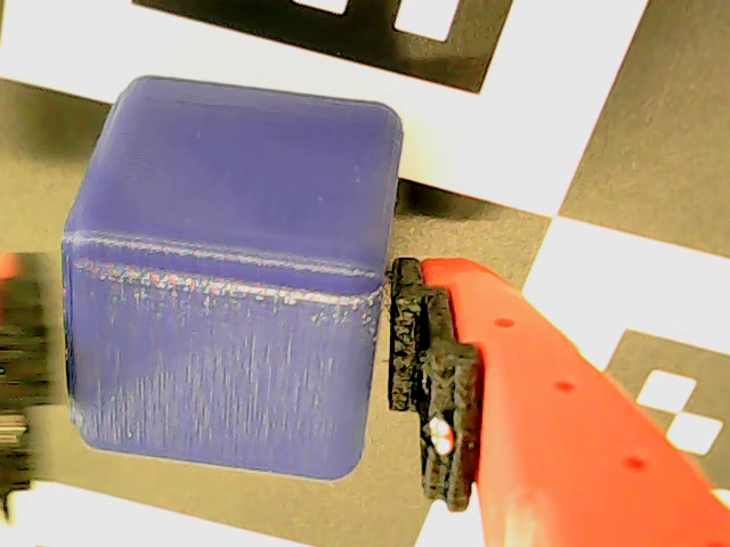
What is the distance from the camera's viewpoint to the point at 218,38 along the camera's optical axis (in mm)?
64

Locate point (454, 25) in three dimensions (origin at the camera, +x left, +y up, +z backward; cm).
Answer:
(-0.5, 2.0, -6.2)

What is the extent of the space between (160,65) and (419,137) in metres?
0.024

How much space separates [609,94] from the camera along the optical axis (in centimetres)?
6.4

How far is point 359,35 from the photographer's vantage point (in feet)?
0.207

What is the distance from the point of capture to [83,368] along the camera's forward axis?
0.059 metres

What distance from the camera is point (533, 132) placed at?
0.067 meters

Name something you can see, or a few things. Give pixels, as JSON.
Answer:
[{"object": "blue cube", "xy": [227, 285]}]

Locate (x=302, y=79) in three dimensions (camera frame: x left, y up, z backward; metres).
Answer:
(0.008, 0.017, -0.065)

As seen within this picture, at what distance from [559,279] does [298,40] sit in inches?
1.33

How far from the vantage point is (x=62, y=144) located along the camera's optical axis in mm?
69

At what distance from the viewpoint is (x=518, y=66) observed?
0.209 ft

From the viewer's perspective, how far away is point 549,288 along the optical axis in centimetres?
7.5

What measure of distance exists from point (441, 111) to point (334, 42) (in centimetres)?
1.1
